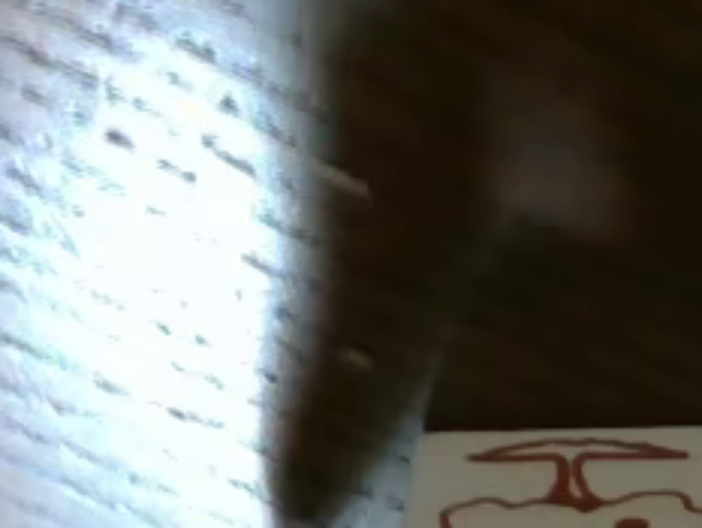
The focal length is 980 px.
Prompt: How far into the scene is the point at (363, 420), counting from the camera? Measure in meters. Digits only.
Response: 0.098

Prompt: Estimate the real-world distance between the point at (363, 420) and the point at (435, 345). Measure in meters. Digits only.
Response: 0.011

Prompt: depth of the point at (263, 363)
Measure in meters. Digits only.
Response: 0.096

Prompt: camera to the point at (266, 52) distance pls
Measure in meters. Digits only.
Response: 0.083

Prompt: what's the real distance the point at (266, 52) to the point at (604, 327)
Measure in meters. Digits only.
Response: 0.039

